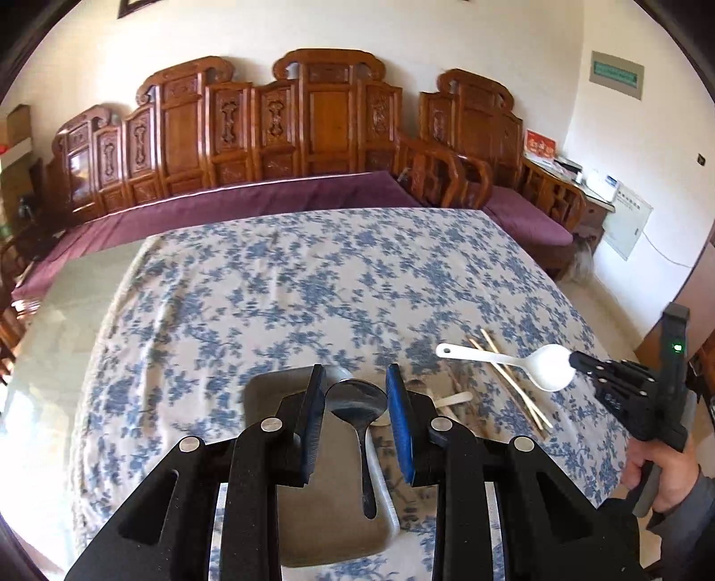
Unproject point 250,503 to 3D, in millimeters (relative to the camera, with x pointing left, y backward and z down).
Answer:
(24, -47, 46)

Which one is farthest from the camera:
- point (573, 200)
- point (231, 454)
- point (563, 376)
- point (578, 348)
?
point (573, 200)

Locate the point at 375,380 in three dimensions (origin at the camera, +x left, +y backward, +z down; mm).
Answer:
(-24, -352, 100)

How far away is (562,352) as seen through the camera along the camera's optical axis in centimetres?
25.5

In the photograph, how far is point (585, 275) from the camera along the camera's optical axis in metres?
1.389

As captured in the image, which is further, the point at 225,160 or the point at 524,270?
the point at 225,160

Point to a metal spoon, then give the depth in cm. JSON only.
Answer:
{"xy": [356, 400], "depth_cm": 14.6}

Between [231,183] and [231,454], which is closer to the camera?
[231,454]

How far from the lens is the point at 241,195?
995 millimetres

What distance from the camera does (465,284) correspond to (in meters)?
0.508

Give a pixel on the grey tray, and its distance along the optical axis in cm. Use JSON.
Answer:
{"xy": [268, 393], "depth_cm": 30.4}

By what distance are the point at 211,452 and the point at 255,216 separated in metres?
0.936

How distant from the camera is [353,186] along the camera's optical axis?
1.084 meters

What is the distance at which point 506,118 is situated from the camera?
115.7 cm

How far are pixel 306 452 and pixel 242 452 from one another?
0.019 metres

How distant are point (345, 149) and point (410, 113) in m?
0.408

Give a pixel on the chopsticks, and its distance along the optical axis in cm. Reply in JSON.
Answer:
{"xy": [519, 391], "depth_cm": 33.5}

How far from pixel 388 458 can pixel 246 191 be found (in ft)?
3.644

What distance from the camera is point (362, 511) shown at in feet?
0.761

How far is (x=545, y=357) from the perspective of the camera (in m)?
0.266
